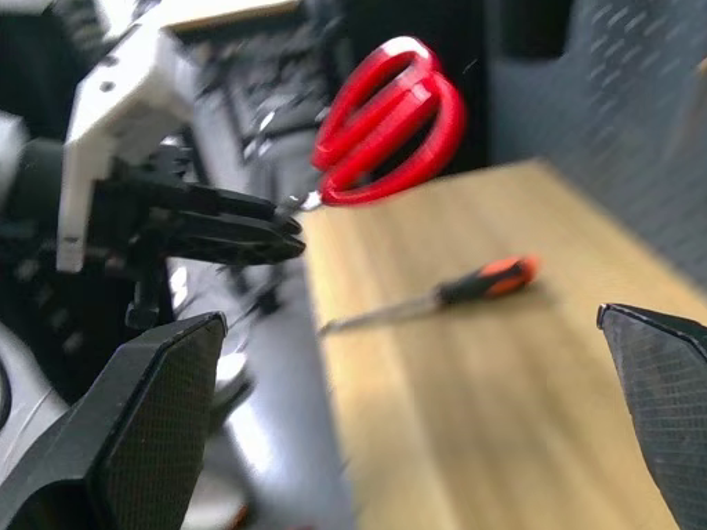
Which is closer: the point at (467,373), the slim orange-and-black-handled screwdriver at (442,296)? The point at (467,373).
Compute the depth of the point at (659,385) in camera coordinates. About 8.2 centimetres.
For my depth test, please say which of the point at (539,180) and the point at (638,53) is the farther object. The point at (539,180).
